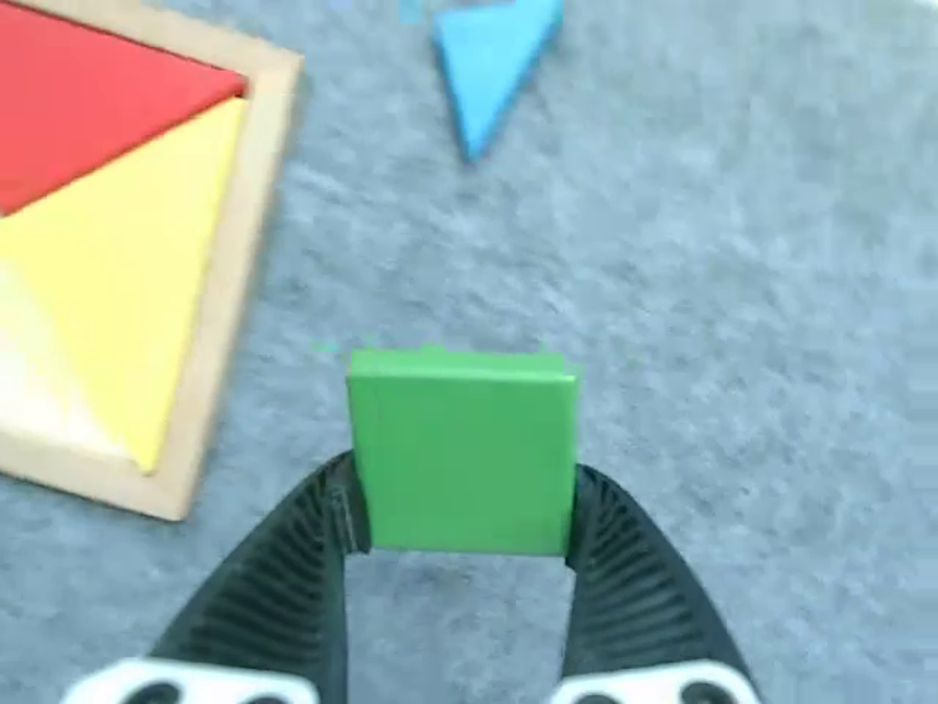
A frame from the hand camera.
> From which side of the photo should a sideways-moving cover start so that the light blue triangle near (490, 44) stays visible longer than the red triangle near (85, 94), right or left?
Left.
> Were this image turned on its side clockwise, would the yellow triangle near (109, 253) be shown above or below the green square near (463, 436)?
Above.
> If a grayscale depth render shows close things white and distant things black, which would be blacker, the green square near (463, 436) or the light blue triangle near (490, 44)?
The light blue triangle.
> A pointer held at the light blue triangle near (490, 44) should indicate the yellow triangle near (109, 253). Which way in the image does it aim horizontally, left or right?
Left.
> In a camera coordinate system whose z axis points into the scene, would the green square near (463, 436) sit at a lower z than the light blue triangle near (490, 44)?
Yes.
> With the camera turning leftward, would whatever is at the centre of the current view leave the shot later or earlier than the red triangle near (85, 94)?
Earlier.
